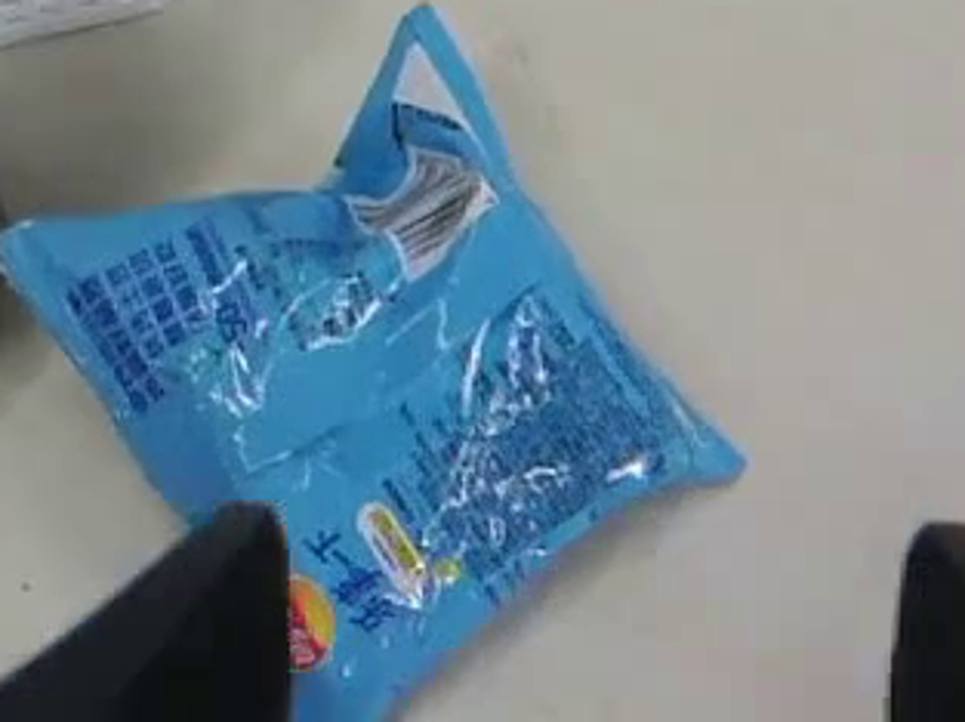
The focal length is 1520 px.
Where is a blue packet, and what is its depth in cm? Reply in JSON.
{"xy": [377, 350], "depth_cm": 32.2}
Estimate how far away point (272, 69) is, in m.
0.409
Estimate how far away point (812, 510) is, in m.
0.354
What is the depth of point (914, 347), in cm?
37.6
